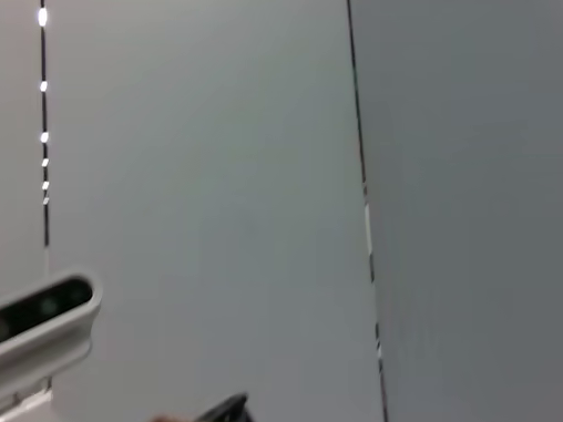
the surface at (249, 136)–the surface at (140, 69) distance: 157 mm
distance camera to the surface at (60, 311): 309 mm
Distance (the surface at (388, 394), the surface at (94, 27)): 586 mm
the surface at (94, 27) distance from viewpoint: 812 mm
